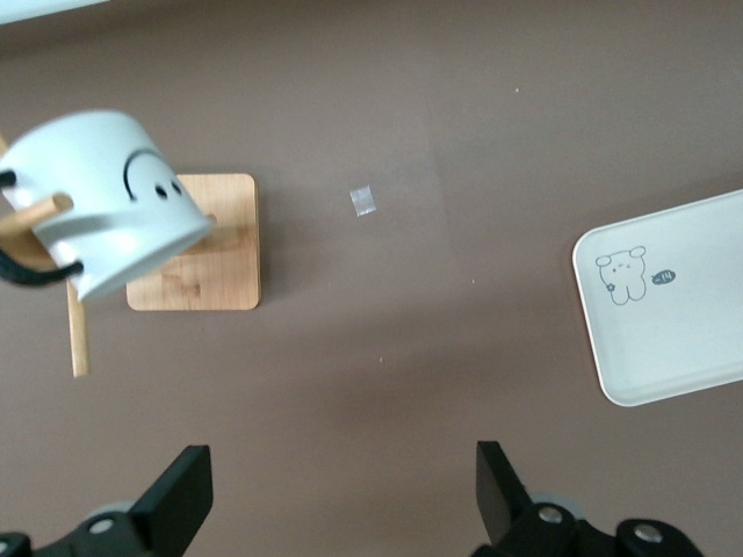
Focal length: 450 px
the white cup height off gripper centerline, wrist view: up by 9.2 cm
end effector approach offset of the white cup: 11.0 cm
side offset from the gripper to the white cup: left by 13.3 cm
